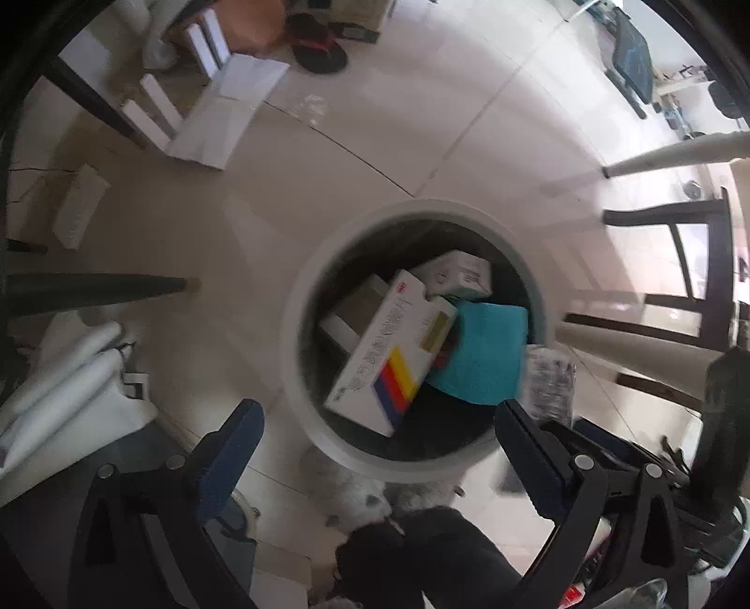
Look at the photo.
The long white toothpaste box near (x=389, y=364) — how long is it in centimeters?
It's about 13.8 centimetres long.
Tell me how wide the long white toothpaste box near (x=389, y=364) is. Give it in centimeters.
About 7.2 centimetres.
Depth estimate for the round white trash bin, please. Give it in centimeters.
Approximately 28.4 centimetres.
